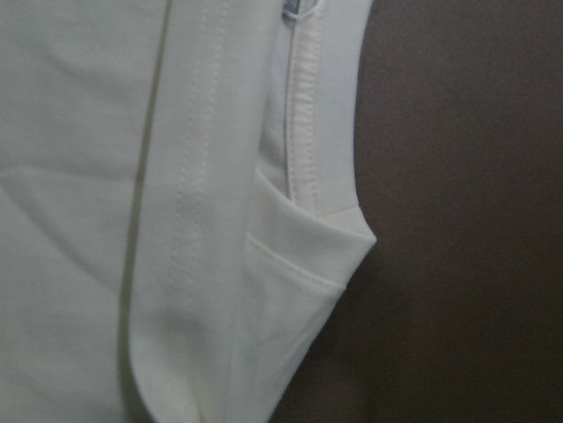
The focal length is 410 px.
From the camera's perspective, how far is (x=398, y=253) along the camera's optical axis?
0.17 metres

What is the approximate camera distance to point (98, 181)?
0.14m

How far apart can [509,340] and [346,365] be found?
0.250 ft

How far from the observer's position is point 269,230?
15.2 centimetres

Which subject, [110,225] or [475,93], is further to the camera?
[475,93]

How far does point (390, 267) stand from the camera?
0.16 m

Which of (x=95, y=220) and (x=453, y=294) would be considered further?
(x=453, y=294)

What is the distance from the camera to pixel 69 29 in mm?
137

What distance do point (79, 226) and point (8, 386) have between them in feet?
0.18

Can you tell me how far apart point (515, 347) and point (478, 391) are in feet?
0.09

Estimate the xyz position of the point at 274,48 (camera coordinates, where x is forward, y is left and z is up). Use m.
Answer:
(0.153, 0.003, 0.061)

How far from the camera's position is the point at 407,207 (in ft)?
0.55

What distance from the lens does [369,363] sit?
16.2cm

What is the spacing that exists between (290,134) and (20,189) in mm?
94

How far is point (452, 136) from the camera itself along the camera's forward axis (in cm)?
17.1

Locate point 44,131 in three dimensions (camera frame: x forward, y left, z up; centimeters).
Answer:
(13.5, 7.9, 2.6)

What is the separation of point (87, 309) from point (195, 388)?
46mm

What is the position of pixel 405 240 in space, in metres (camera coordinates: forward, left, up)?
(0.166, -0.050, -0.012)

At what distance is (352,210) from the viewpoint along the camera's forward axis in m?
0.16

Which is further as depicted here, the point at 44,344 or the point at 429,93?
the point at 429,93

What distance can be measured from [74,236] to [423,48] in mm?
153
